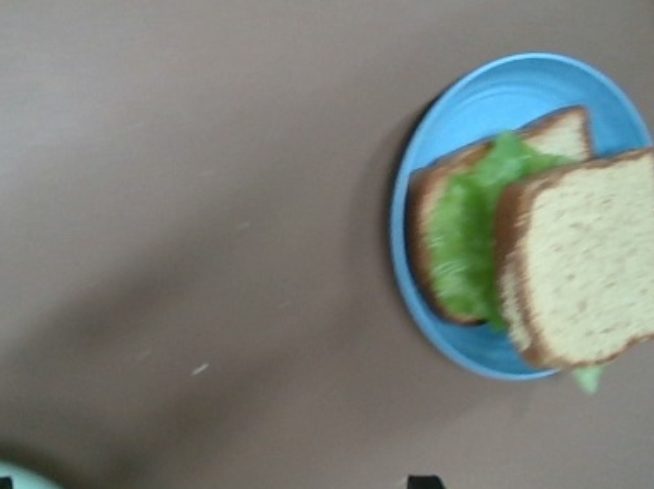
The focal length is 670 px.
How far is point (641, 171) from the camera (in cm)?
36.9
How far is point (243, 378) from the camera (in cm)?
38.0
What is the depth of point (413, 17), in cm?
39.5
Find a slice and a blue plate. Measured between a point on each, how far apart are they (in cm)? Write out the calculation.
Slice: at (582, 282), depth: about 35.7 cm
Blue plate: at (511, 93), depth: about 41.5 cm
Gap in the image plane: about 11.6 cm
Depth gap = 41.5 - 35.7 = 5.8 cm
Distance = sqrt(gap in the image plane^2 + depth gap^2) = sqrt(11.6^2 + 5.8^2) = 13.0 cm
